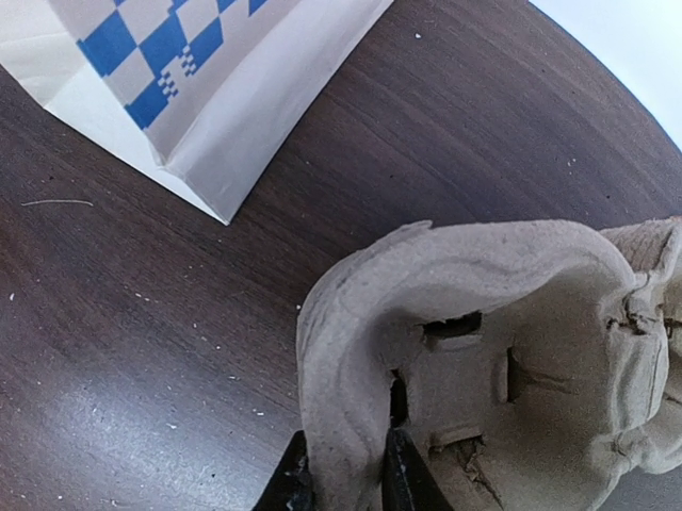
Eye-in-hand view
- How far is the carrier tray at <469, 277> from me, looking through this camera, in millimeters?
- 76 mm
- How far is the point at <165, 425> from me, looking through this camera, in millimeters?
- 156 mm
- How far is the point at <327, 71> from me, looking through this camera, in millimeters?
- 184 mm
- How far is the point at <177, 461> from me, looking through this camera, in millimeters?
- 154 mm
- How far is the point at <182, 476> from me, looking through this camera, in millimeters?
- 153 mm
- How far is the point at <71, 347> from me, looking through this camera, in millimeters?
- 151 mm
